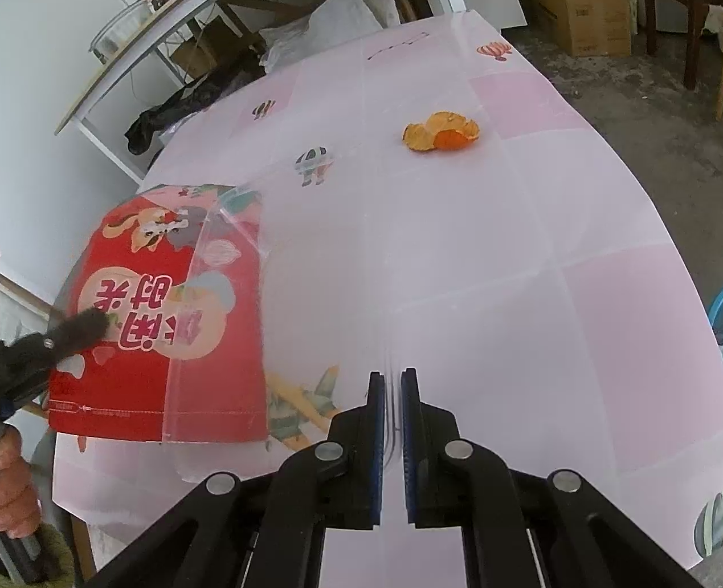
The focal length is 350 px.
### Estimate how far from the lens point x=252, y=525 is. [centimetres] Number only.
6.3

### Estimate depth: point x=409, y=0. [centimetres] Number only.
101.7

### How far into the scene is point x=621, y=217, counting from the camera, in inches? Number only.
5.7

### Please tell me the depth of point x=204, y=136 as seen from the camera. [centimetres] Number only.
47.8

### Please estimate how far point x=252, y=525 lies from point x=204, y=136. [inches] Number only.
22.0

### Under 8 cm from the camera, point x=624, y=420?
No.

